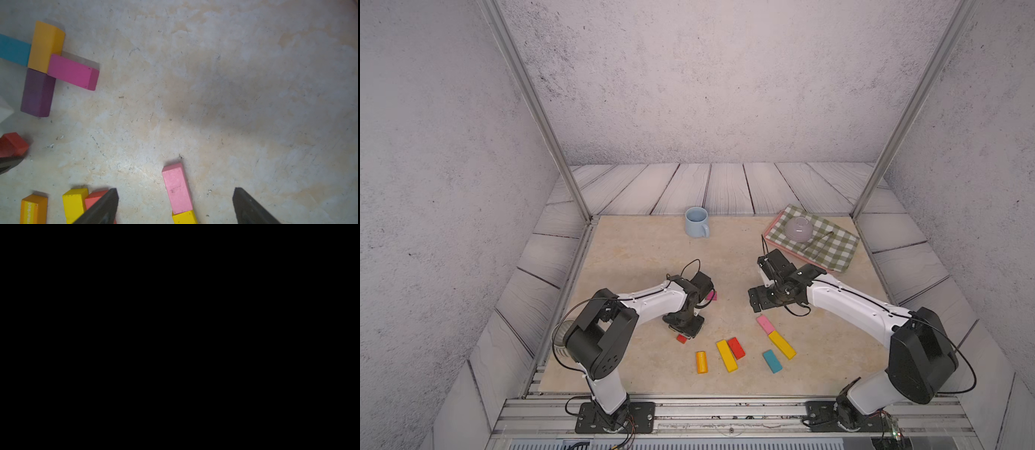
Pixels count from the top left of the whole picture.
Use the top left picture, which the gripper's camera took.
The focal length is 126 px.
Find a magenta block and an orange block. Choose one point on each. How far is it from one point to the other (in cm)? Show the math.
Magenta block: pixel (73, 71), depth ≈ 16.5 cm
Orange block: pixel (46, 46), depth ≈ 16.3 cm
Gap across the image ≈ 4.4 cm
Depth gap = 16.5 - 16.3 = 0.2 cm
Total distance = √(gap across the image² + depth gap²) = √(4.4² + 0.2²) = 4.4 cm
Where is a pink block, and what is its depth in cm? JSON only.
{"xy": [177, 189], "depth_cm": 17.1}
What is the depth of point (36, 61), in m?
0.165
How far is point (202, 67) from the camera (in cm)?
17.1
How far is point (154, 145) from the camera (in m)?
0.182
